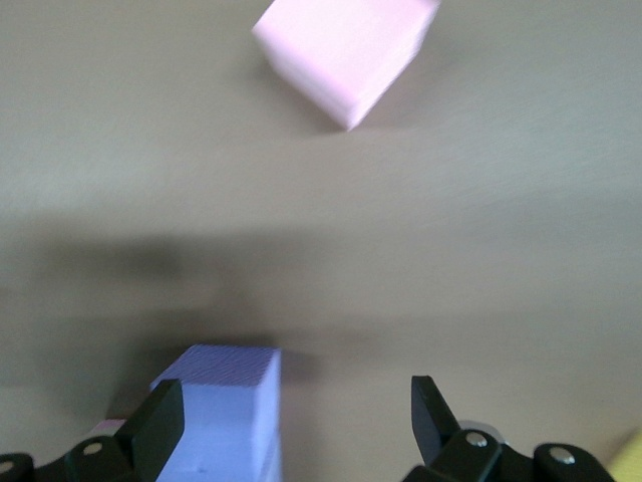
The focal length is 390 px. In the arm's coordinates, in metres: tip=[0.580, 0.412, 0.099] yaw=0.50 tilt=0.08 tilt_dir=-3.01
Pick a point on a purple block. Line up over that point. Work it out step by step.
Purple block: at (231, 382)
Going straight down, the gripper lands at: (317, 319)
Gap right in the image ≈ -0.041 m
Gap up in the image ≈ -0.017 m
Image right, in the arm's axes = (cos(yaw), sin(yaw)) = (cos(0.50), sin(0.50)) = (0.878, 0.479)
Image up, in the arm's axes = (-sin(yaw), cos(yaw)) = (-0.479, 0.878)
Move = gap right × image right + gap up × image up = -0.041 × (0.878, 0.479) + (-0.017) × (-0.479, 0.878) = (-0.028, -0.035) m
Goal = tip + move = (0.580, 0.412) + (-0.028, -0.035) = (0.552, 0.377) m
Distance to move = √((-0.028)² + (-0.035)²) = 0.045 m
Already lined up (within 0.02 m)? 0.045 ≥ 0.02, so no
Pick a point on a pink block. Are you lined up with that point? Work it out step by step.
Pink block: at (342, 50)
Going straight down, the gripper lands at: (317, 319)
Gap right in the image ≈ 0.019 m
Gap up in the image ≈ 0.149 m
Image right, in the arm's axes = (cos(yaw), sin(yaw)) = (cos(0.50), sin(0.50)) = (0.878, 0.479)
Image up, in the arm's axes = (-sin(yaw), cos(yaw)) = (-0.479, 0.878)
Move = gap right × image right + gap up × image up = 0.019 × (0.878, 0.479) + 0.149 × (-0.479, 0.878) = (-0.055, 0.140) m
Goal = tip + move = (0.580, 0.412) + (-0.055, 0.140) = (0.525, 0.552) m
Distance to move = √((-0.055)² + 0.140²) = 0.150 m
Lined up (within 0.02 m)? 0.150 ≥ 0.02, so no
